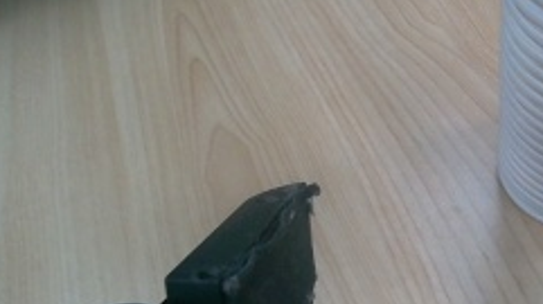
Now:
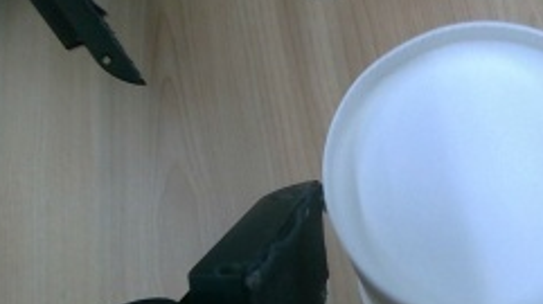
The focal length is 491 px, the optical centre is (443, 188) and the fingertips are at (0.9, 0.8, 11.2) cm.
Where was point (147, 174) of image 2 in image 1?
[187, 141]
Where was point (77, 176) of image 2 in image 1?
[106, 161]
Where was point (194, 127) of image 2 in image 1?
[233, 90]
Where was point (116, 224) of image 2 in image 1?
[157, 193]
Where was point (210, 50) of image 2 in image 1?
[236, 29]
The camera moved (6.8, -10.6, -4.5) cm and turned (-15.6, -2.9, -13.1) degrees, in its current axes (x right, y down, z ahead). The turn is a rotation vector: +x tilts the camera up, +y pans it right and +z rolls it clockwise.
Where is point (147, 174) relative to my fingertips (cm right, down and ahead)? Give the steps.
In image 1: (187, 141)
Lens distortion: small
With the camera's turn undone = (187, 141) rotated by (15.6, 2.9, 13.1) degrees = (232, -56)
Shift in y = -56 - 174 = -230 px
Pixels from centre = -56 - 188 = -244 px
Depth = (focal length * move down - pixels from centre * move ahead) / shift = (491 * (-10.6) - (-244) * (-4.5)) / (-230) = (-5204.6 - 1098) / (-230) = -6302.6 / (-230) = 27.4 cm
Right of the camera ~ -16.7 cm
Down from the camera ~ -0.8 cm
Offset = (right, down, depth) - fingertips = (-16.7, -0.8, 27.4) - (0.9, 0.8, 11.2) = (-17.6, -1.6, 16.2) cm
Would the fingertips close on that exact spot? no
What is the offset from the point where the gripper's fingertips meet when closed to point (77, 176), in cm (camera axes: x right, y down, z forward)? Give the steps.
In image 1: (106, 161)
Lens distortion: small
With the camera's turn undone = (106, 161) rotated by (15.6, 2.9, 13.1) degrees = (149, -53)
Shift in y = -53 - 176 = -229 px
Pixels from centre = -53 - 188 = -241 px
Depth = (focal length * move down - pixels from centre * move ahead) / shift = (491 * (-10.6) - (-241) * (-4.5)) / (-229) = (-5204.6 - 1084.5) / (-229) = -6289.1 / (-229) = 27.5 cm
Right of the camera ~ -20.8 cm
Down from the camera ~ -0.6 cm
Offset = (right, down, depth) - fingertips = (-20.8, -0.6, 27.5) - (0.9, 0.8, 11.2) = (-21.7, -1.4, 16.3) cm
Would the fingertips close on that exact spot? no
